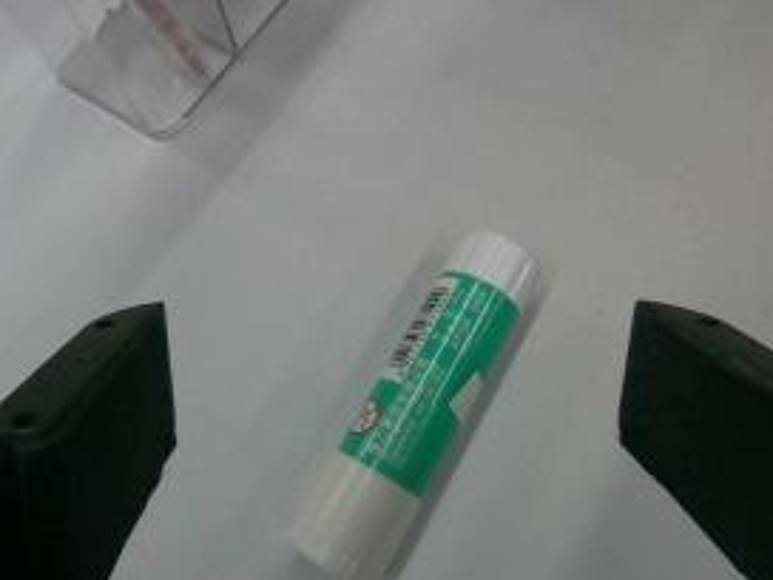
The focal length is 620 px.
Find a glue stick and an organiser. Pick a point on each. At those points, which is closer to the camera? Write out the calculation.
Glue stick: at (365, 501), depth: about 14.6 cm
Organiser: at (143, 21), depth: about 18.1 cm
Comparison: 14.6 < 18.1
Closer: glue stick
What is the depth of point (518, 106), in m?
0.208
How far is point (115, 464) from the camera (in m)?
0.078
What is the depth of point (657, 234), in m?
0.188
